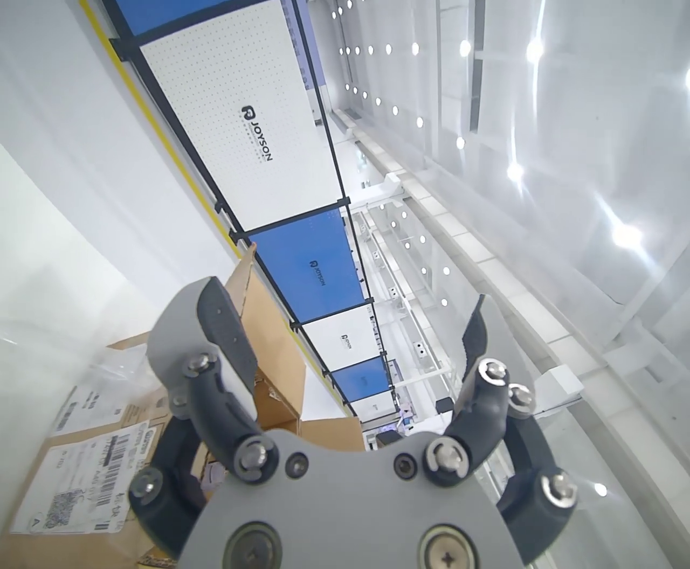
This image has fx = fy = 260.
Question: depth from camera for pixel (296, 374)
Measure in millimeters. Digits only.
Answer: 524

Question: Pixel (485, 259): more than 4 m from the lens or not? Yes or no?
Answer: yes

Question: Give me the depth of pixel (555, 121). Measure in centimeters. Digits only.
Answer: 378.4

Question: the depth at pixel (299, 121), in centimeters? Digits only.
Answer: 199.7

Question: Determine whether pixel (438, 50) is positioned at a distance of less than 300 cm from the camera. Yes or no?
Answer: no

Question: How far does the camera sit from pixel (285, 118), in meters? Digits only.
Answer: 1.962

